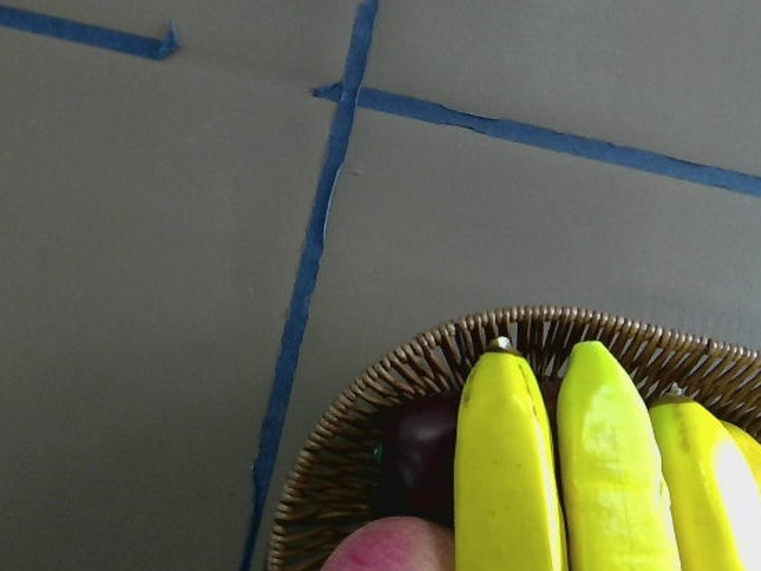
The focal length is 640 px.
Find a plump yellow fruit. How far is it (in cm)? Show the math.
Pixel: (617, 505)
Opposite edges: (565, 508), (668, 497)
Span in the image = sqrt((668 - 565)**2 + (508 - 497)**2) = 104 px
Physical span ~ 3.5 cm
Depth = focal length * physical span / span in the image = 640 * 3.5 / 104 = 21.5 cm
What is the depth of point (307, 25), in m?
0.313
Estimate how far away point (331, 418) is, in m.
0.269
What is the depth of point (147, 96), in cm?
31.1
